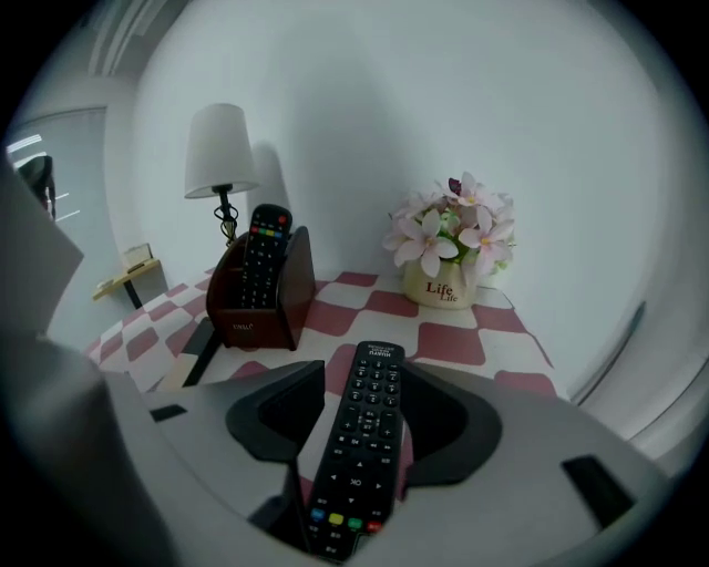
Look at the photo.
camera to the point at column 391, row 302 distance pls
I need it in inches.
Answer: Around 10.7 inches.
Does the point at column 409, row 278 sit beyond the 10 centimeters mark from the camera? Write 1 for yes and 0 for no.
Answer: 1
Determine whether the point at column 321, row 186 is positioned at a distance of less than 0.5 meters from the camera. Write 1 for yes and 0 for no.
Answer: 1
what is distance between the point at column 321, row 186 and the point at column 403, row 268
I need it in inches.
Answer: Around 9.6 inches.
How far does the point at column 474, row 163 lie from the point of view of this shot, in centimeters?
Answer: Around 21.6 centimeters.
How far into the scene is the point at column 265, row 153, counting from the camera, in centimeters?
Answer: Around 31.4 centimeters.
